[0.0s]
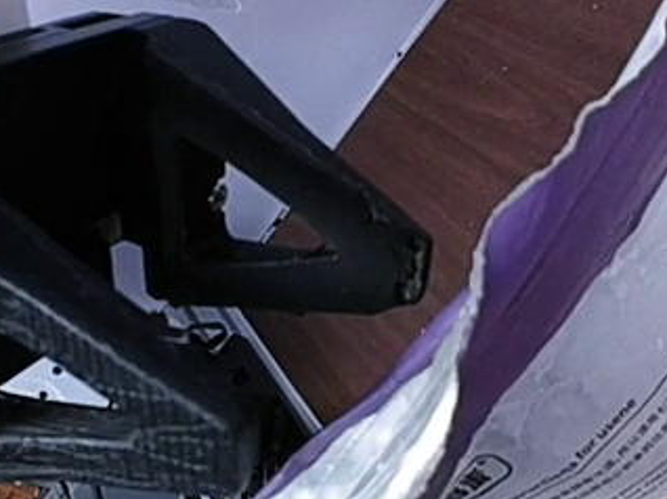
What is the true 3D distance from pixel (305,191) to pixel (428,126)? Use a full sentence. Pixel (305,191) and pixel (428,126) are 17.6 inches apart.
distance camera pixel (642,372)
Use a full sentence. Measured from the camera, pixel (642,372) is 5.4 inches away.
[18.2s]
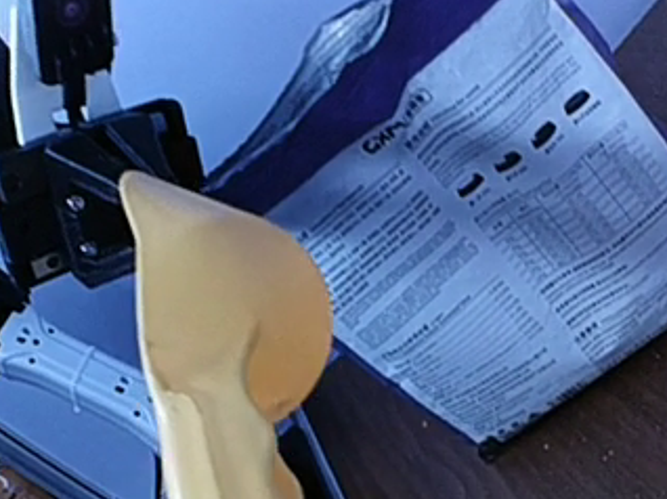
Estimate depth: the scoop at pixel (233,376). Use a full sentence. From where the picture was taken, the scoop at pixel (233,376) is about 6.2 inches away.
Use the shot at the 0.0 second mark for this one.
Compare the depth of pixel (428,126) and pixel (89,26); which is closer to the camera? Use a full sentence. Between pixel (428,126) and pixel (89,26), the one closer to the camera is pixel (89,26).
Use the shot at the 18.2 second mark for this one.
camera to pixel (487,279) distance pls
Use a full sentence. In camera coordinates, pixel (487,279) has a depth of 17.5 inches.
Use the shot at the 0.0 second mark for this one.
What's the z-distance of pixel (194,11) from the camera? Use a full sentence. The distance from the camera to pixel (194,11) is 22.7 inches.
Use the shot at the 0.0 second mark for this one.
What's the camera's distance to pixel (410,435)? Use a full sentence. The range from the camera to pixel (410,435) is 3.5 inches.
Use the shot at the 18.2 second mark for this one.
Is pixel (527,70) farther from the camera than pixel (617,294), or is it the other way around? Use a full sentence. Checking pixel (527,70) against pixel (617,294), the farther from the camera turns out to be pixel (617,294).
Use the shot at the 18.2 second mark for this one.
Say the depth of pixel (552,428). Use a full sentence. The estimated depth of pixel (552,428) from the camera is 20.1 inches.
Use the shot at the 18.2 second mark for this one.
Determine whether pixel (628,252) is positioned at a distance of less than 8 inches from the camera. no
